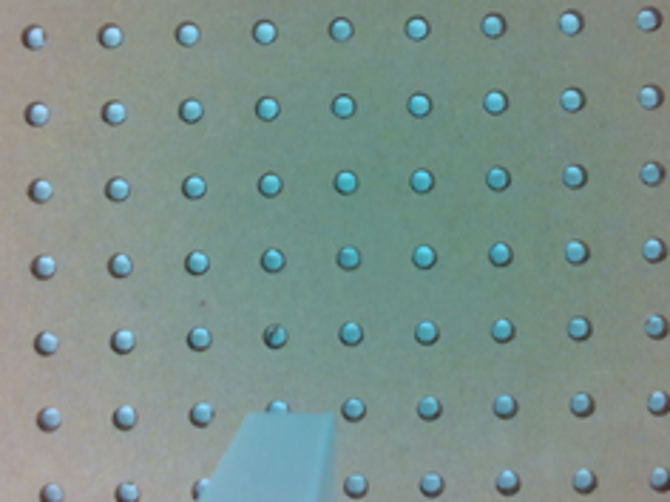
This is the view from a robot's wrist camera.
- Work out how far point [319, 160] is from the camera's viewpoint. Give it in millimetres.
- 291 millimetres.
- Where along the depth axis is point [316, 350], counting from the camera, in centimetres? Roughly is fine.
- 30 centimetres.
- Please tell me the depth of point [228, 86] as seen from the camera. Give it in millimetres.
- 291 millimetres.
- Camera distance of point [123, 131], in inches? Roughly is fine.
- 12 inches.
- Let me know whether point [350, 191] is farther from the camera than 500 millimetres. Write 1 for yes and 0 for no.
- 0
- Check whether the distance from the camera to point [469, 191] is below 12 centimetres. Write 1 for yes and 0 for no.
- 0
